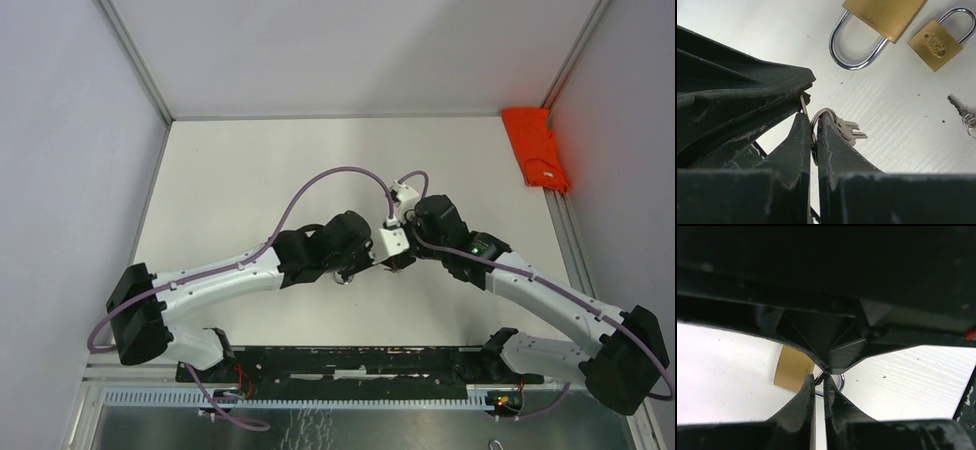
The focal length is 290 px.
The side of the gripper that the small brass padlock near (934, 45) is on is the right.
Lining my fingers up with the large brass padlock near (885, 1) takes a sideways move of 6.3 centimetres to the right.
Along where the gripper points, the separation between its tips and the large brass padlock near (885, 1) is 15.1 centimetres.
